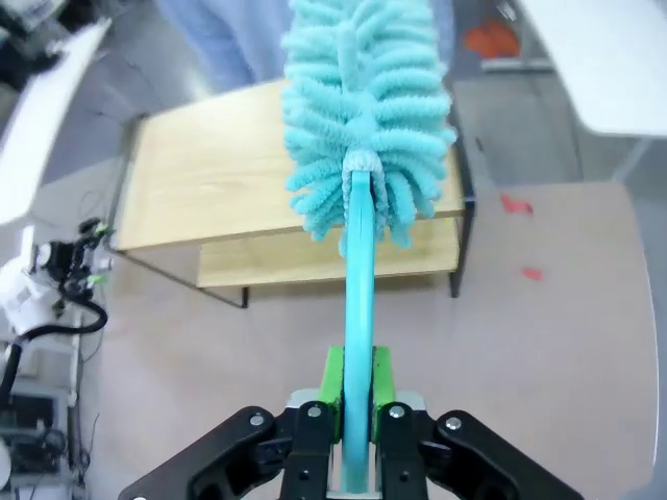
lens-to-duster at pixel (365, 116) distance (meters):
0.124
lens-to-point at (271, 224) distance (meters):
0.353
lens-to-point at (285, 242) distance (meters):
0.552
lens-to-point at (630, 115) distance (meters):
0.626
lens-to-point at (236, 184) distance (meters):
0.380
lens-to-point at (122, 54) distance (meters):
2.498
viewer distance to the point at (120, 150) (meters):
2.052
